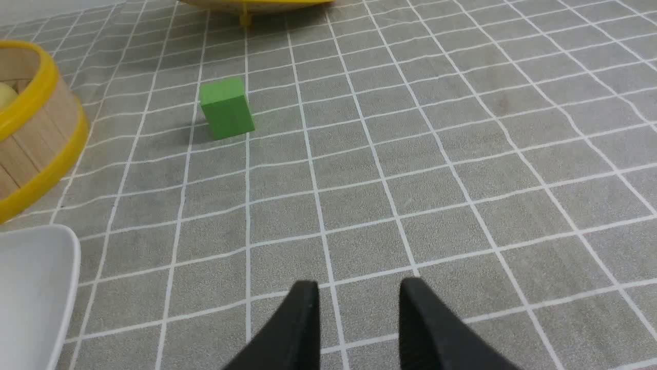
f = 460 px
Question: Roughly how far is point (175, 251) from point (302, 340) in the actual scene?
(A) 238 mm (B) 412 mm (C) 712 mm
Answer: A

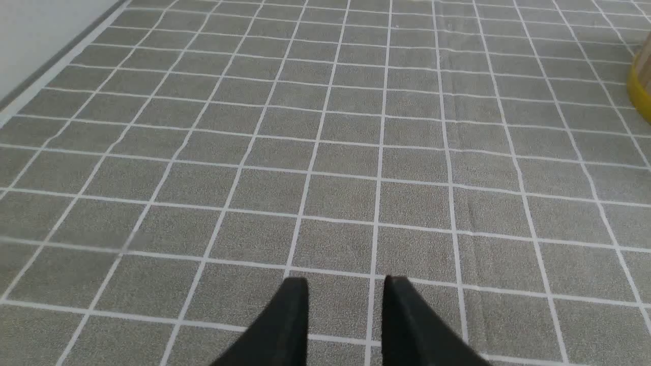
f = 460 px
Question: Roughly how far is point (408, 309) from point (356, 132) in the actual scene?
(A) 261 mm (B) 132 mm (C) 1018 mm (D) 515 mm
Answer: A

